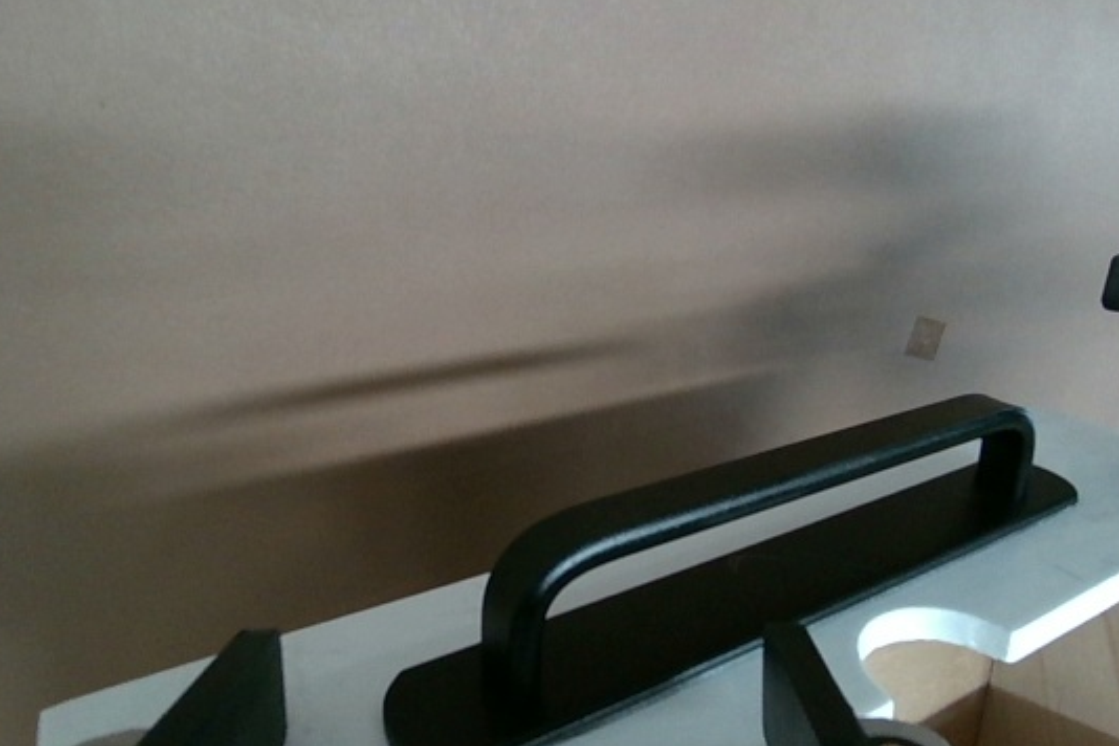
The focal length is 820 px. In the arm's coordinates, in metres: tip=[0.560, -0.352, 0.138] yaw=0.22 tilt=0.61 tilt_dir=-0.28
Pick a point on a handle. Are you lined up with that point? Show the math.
Handle: at (602, 531)
Going straight down, the gripper lands at: (527, 643)
Gap right in the image ≈ 0.014 m
Gap up in the image ≈ 0.025 m
Image right, in the arm's axes = (cos(yaw), sin(yaw)) = (cos(0.22), sin(0.22)) = (0.976, 0.218)
Image up, in the arm's axes = (-sin(yaw), cos(yaw)) = (-0.218, 0.976)
Move = gap right · image right + gap up · image up = 0.014 · (0.976, 0.218) + 0.025 · (-0.218, 0.976) = (0.008, 0.027) m
Goal = tip + move = (0.560, -0.352) + (0.008, 0.027) = (0.568, -0.325) m
Length of the move = √(0.008² + 0.027²) = 0.028 m
Lined up (within 0.02 m)? 0.028 ≥ 0.02, so no
